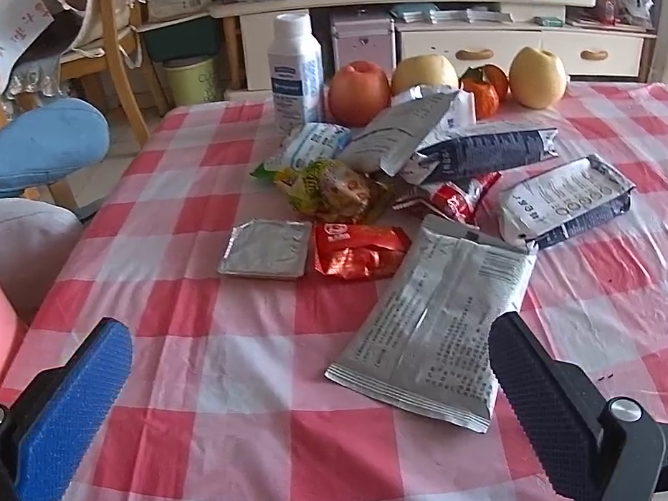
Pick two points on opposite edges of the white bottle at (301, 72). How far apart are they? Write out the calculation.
Physical span ≈ 5.9 cm
Edge pixels: (269, 76), (323, 70)
Apparent span = √((323 - 269)² + (76 - 70)²) = 54 px
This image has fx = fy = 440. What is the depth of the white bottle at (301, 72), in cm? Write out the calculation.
Depth = focal length × physical span / apparent span = 440 × 5.9 / 54 = 48.1 cm
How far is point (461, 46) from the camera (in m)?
1.463
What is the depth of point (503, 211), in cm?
31.8
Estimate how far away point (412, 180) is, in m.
0.337
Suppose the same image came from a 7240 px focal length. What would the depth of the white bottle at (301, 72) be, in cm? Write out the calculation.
Depth = focal length × physical span / apparent span = 7240 × 5.9 / 54 = 791.0 cm
